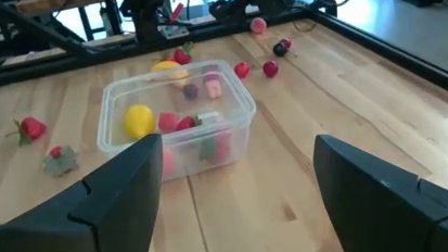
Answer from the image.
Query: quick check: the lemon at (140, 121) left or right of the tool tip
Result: Left!
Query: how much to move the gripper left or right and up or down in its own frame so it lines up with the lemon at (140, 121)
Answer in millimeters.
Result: Shift 106 mm to the left and 139 mm down.
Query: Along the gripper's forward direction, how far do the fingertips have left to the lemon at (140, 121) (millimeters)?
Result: Estimated 312 mm.
